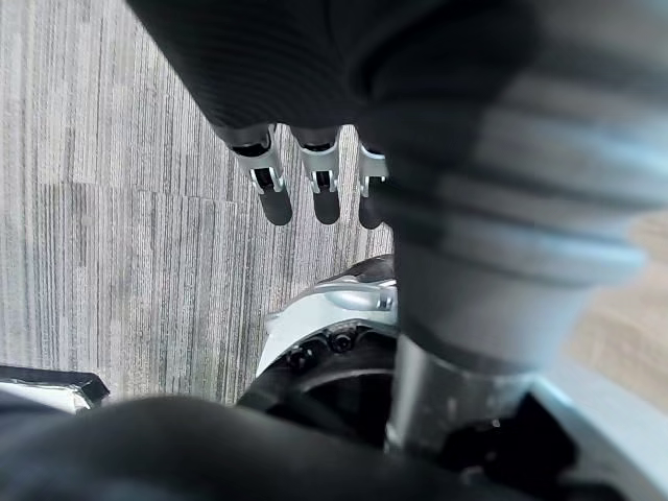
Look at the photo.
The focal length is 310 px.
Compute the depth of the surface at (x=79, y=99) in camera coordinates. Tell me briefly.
The surface at (x=79, y=99) sits 52.3 cm from the camera.
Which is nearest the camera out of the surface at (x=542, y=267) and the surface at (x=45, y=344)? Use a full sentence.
Of the surface at (x=542, y=267) and the surface at (x=45, y=344), the shallower in depth is the surface at (x=542, y=267).
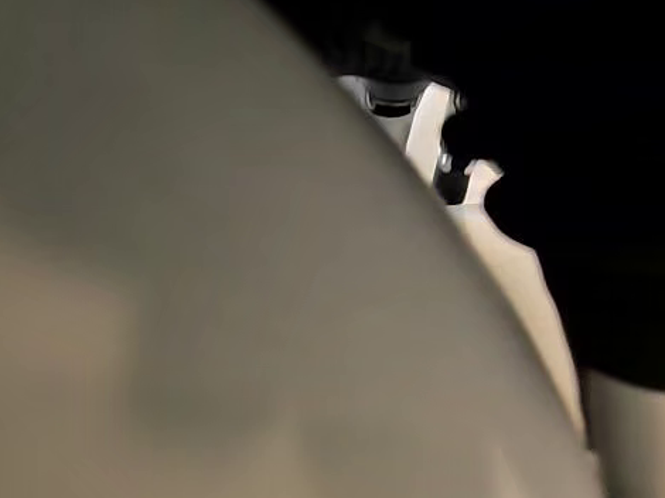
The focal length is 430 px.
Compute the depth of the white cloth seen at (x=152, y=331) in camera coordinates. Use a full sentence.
The white cloth seen at (x=152, y=331) sits 5.8 cm from the camera.
